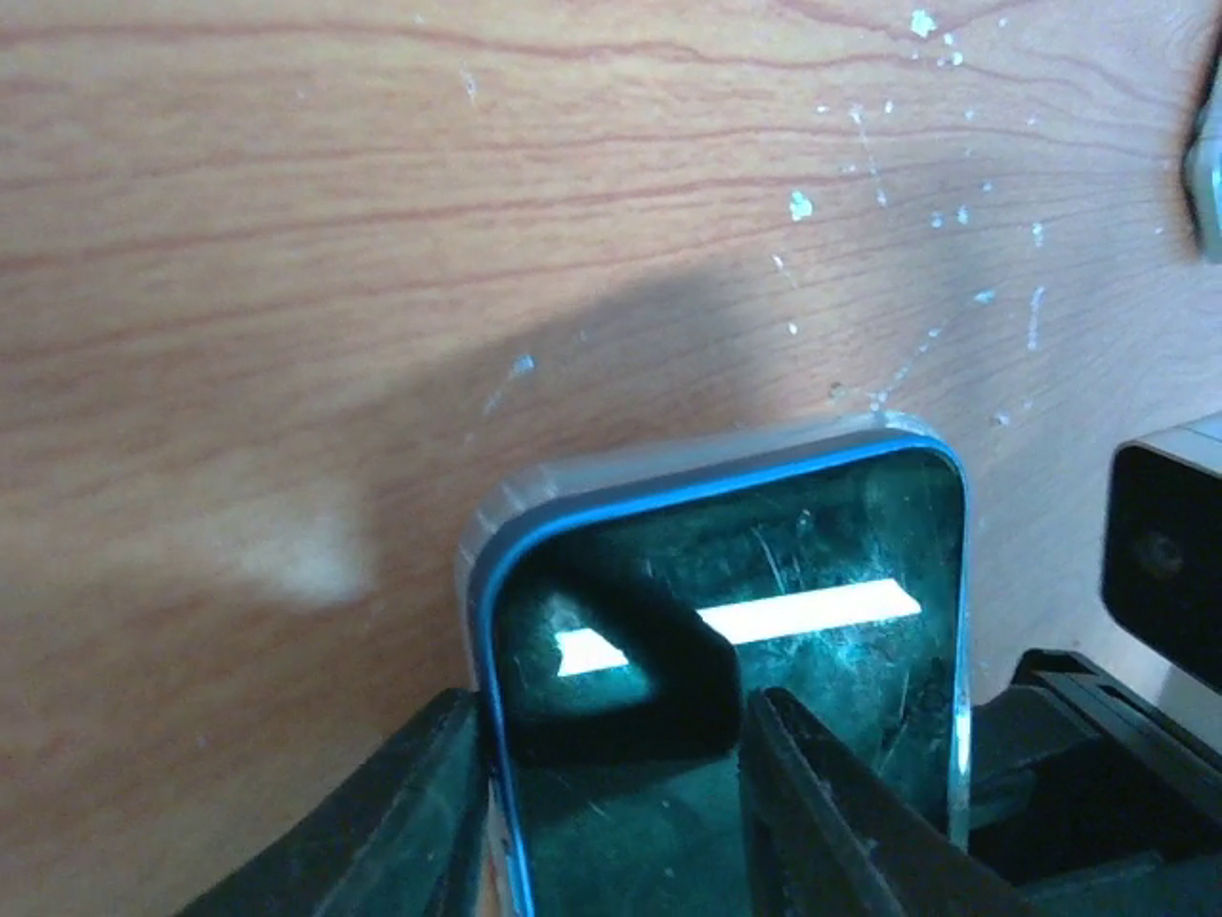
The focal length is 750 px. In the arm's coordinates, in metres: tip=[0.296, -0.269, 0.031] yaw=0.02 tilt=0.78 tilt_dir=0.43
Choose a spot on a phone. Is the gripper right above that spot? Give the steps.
Phone: at (646, 583)
Spot straight below the gripper: (615, 734)
Offset right in the picture ~ 0.002 m
Offset up in the picture ~ 0.020 m
Picture right, in the arm's axes = (cos(yaw), sin(yaw)) = (cos(0.02), sin(0.02)) = (1.000, 0.020)
Picture up, in the arm's axes = (-sin(yaw), cos(yaw)) = (-0.020, 1.000)
Move = offset right * picture right + offset up * picture up = 0.002 * (1.000, 0.020) + 0.020 * (-0.020, 1.000) = (0.002, 0.020) m
Goal = tip + move = (0.296, -0.269) + (0.002, 0.020) = (0.298, -0.249) m
Length of the move = sqrt(0.002**2 + 0.020**2) = 0.02010 m
Lined up (within 0.02 m)? 0.02010 >= 0.02, so no
